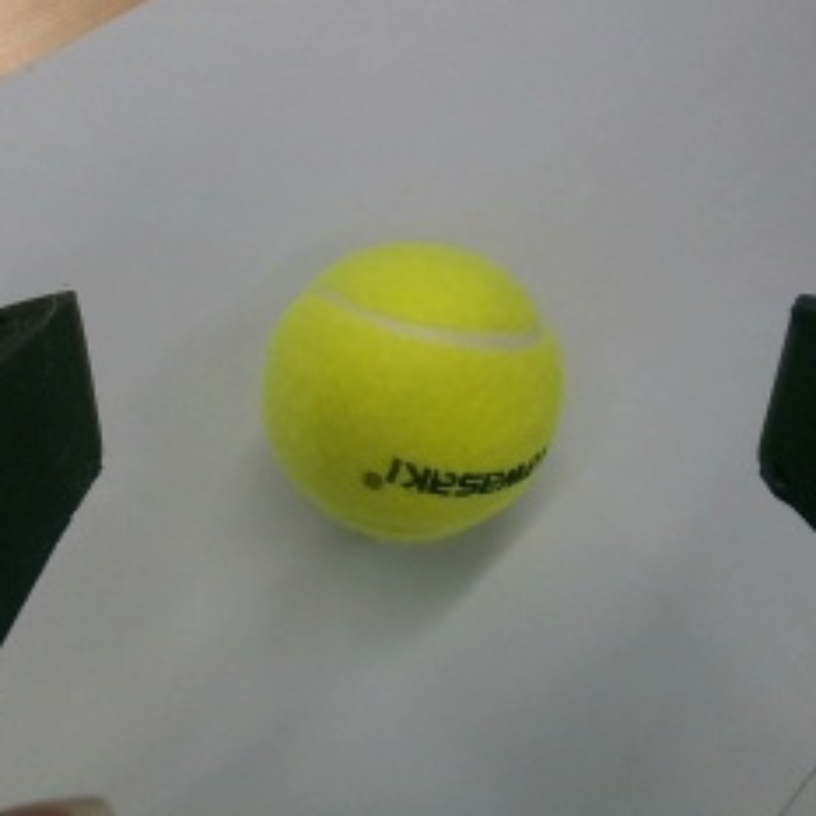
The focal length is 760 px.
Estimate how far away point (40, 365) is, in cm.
8.3
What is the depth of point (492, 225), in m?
0.23
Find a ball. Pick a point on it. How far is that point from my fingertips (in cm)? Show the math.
Where the fingertips would meet: pixel (415, 363), depth ≈ 10.8 cm
Ball: pixel (411, 390), depth ≈ 14.3 cm
Ahead = object depth - fingertip depth = 14.3 - 10.8 = 3.5 cm
Right of the fingertips ≈ 0.1 cm
Down from the fingertips ≈ 0.4 cm
Total distance = √(ahead² + right² + down²) = √(3.5² + 0.1² + 0.4²) = 3.5 cm
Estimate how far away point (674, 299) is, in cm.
22.7
